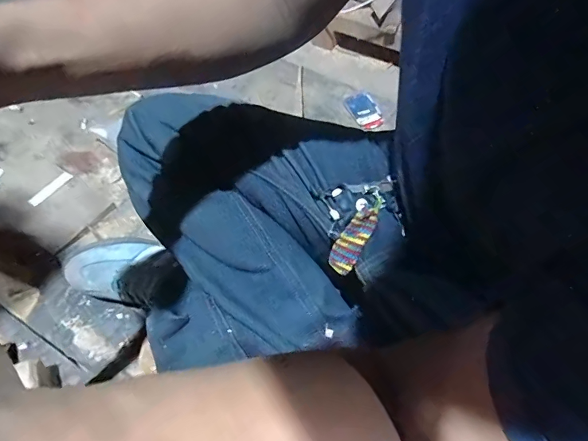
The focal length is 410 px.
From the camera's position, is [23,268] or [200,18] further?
[23,268]

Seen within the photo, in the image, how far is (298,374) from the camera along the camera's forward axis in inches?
9.43

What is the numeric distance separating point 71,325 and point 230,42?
470 mm

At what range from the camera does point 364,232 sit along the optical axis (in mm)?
430

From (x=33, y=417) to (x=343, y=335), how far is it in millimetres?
338

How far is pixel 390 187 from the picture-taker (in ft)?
1.488

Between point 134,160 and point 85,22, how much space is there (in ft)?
0.761

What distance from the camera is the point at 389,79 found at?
0.890 meters

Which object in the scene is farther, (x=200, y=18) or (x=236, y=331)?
(x=236, y=331)

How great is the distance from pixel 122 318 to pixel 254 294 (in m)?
0.248

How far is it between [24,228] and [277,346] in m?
0.505

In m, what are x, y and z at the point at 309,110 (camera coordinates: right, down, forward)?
(0.034, -0.236, 0.888)

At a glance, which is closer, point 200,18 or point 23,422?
point 23,422

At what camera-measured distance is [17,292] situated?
2.029ft

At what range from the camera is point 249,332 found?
443 millimetres

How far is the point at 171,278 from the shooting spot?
1.765 ft

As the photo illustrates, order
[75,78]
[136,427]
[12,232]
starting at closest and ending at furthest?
[136,427] → [75,78] → [12,232]

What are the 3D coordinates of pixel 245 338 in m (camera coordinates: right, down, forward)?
(-0.052, 0.126, 0.442)

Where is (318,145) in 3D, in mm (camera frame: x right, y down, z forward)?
(29, -90, 497)

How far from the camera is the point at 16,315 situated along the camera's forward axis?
597 mm

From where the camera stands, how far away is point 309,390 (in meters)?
0.230

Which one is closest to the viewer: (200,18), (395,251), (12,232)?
(200,18)

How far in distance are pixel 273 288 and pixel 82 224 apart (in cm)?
41.4
